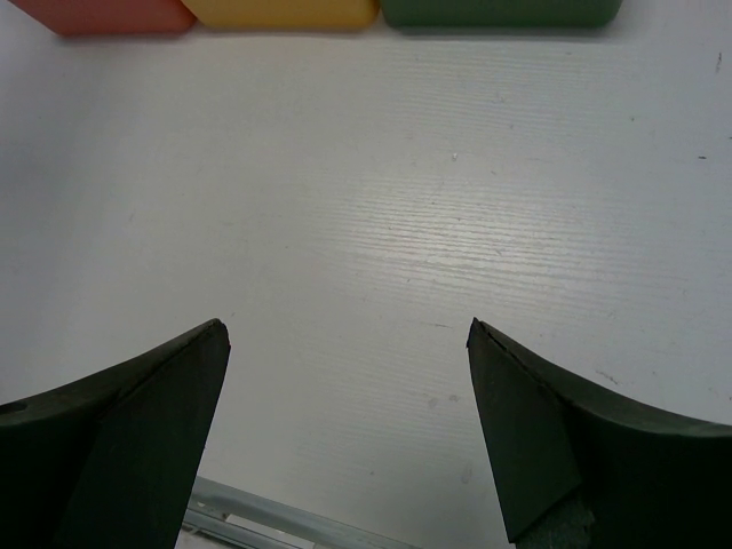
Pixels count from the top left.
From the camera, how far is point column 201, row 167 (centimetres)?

Close to 40.2 cm.

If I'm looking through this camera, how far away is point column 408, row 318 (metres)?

Roughly 0.336 m from the viewpoint.

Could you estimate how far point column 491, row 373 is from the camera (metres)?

Around 0.123 m.

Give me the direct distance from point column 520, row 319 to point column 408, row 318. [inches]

Estimated: 3.1 in.

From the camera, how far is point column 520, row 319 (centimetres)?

Looks like 31.5 cm.

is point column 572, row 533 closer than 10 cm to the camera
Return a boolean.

True

